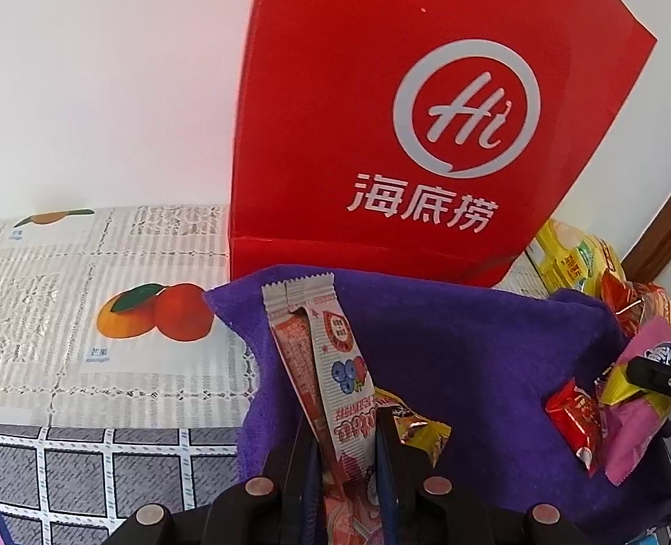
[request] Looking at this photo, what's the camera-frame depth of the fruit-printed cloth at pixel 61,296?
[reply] ~20.2 centimeters.
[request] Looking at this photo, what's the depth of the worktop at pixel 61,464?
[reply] ~12.5 centimeters.
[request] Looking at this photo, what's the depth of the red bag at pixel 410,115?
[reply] ~16.3 centimeters.
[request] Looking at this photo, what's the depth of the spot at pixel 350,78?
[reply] ~14.6 centimeters.
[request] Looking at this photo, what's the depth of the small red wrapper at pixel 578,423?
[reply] ~19.9 centimeters.
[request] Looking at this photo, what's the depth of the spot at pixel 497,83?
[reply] ~15.0 centimeters.
